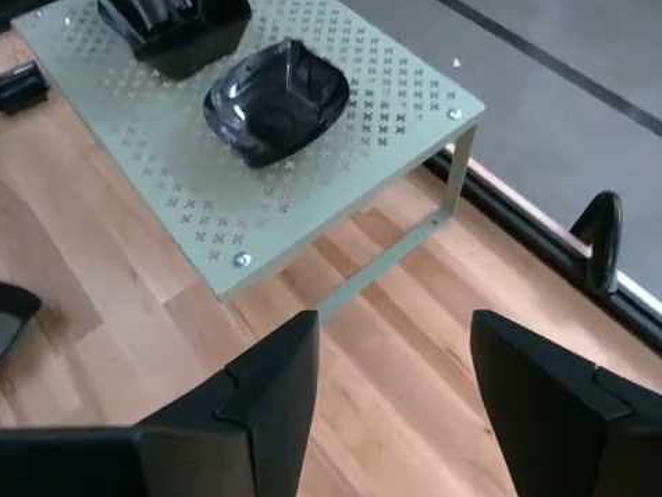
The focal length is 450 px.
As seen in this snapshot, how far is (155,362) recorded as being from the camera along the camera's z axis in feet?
1.219

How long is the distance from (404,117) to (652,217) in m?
1.476

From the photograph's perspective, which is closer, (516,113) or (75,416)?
(75,416)

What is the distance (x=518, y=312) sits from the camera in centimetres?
37.1

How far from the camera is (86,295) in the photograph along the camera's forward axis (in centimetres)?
40.6

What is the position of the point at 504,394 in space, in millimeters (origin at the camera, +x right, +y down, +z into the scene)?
(34, 28, 85)

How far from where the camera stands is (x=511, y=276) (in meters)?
0.387

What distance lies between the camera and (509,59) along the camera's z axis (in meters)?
1.794

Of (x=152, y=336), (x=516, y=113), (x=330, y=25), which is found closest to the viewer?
(x=330, y=25)

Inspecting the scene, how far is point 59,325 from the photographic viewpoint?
393mm

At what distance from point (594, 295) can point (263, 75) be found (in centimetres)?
31.5

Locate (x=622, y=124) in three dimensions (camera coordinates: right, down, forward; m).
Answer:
(1.073, -0.456, 1.589)

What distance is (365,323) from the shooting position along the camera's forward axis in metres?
0.376

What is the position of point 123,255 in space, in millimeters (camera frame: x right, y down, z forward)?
(-189, 6, 424)

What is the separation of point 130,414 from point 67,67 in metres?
0.264

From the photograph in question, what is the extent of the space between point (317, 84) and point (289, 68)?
2.5 centimetres

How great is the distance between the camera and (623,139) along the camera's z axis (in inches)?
61.13

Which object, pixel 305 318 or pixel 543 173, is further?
pixel 543 173

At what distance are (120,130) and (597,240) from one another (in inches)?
14.61

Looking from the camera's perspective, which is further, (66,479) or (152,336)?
(152,336)

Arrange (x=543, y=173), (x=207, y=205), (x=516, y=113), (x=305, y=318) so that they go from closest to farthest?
1. (x=305, y=318)
2. (x=207, y=205)
3. (x=543, y=173)
4. (x=516, y=113)

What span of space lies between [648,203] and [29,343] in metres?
1.671

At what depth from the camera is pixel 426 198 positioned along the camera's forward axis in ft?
1.424
